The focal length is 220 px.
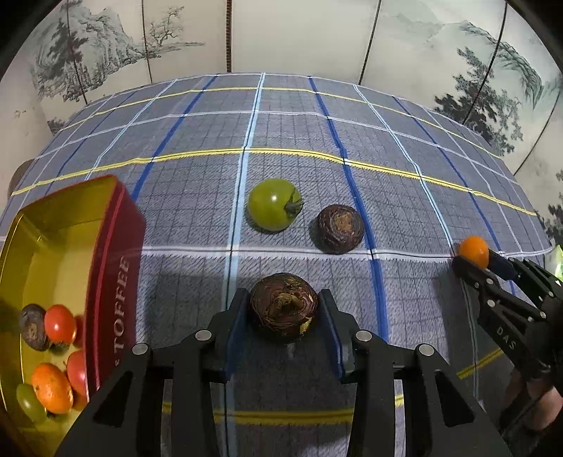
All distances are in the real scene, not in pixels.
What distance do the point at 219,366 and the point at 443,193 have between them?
283mm

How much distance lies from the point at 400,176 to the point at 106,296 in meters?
0.28

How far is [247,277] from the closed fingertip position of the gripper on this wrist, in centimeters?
2.5

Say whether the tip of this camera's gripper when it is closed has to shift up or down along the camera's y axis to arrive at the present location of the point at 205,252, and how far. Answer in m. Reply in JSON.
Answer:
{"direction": "up", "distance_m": 0.024}

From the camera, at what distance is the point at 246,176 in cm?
18.7

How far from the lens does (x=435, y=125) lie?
0.34 m

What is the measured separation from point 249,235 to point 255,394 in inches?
4.20

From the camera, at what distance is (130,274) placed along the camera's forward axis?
11.7 centimetres

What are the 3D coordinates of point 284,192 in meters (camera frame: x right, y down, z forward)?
(0.002, -0.029, 0.138)

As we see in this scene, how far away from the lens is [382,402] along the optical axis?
0.139 ft

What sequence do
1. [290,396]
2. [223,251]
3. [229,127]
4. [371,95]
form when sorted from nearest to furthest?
[290,396] < [223,251] < [229,127] < [371,95]

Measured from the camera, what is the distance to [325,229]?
14.3 centimetres

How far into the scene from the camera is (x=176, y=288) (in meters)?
0.13

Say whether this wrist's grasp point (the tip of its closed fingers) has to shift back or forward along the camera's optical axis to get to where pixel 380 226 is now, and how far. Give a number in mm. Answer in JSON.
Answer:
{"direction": "forward", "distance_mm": 38}

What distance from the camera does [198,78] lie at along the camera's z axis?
0.35 metres

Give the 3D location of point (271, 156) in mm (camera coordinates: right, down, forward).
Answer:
(-11, -81, 204)

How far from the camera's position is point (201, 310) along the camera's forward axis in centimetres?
12.3

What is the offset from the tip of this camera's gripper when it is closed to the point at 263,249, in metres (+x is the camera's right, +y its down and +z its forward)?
(-0.013, -0.027, 0.019)

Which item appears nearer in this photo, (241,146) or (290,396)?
(290,396)

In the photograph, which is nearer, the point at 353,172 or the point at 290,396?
the point at 290,396

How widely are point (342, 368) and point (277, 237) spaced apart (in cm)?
10.6

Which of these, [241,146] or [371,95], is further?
[371,95]

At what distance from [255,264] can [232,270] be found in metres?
0.02

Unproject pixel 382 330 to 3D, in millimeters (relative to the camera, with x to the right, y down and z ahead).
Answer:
(67, 62, 124)

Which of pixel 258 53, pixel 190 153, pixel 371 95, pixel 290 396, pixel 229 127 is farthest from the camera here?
pixel 258 53

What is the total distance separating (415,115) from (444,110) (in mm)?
513

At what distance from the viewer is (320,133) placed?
0.24 m
